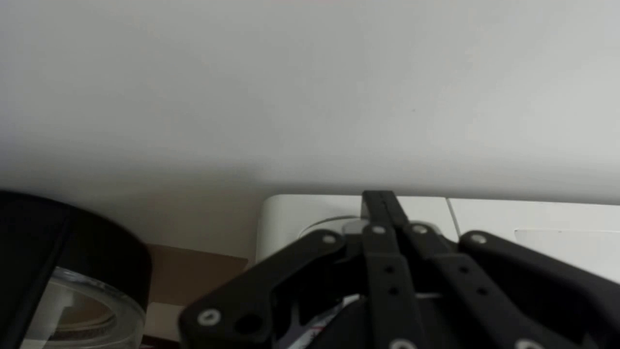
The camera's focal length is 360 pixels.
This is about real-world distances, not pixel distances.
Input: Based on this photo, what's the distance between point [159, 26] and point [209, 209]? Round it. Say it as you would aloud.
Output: twelve centimetres
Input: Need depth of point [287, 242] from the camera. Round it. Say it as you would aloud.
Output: seventeen centimetres
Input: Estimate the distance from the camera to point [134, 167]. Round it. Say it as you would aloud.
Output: nineteen centimetres
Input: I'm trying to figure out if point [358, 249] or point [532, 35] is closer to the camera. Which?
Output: point [358, 249]
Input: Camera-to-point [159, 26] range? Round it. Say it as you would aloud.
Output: thirteen centimetres
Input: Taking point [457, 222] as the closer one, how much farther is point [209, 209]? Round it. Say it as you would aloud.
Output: four centimetres
